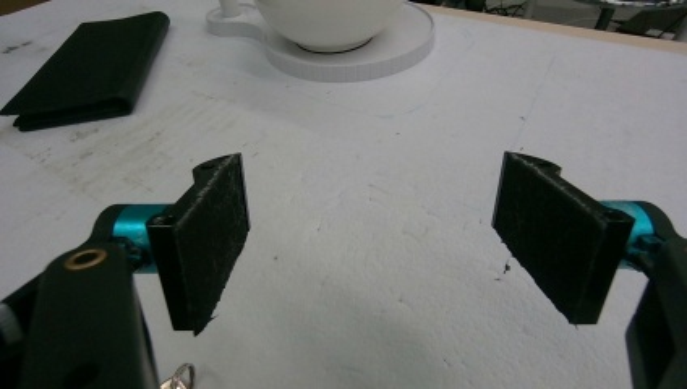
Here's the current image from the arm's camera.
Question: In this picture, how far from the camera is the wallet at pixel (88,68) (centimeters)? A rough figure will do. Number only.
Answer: 31

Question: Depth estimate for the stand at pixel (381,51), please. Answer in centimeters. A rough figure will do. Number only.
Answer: 30

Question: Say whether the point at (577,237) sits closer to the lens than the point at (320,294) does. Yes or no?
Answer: Yes.

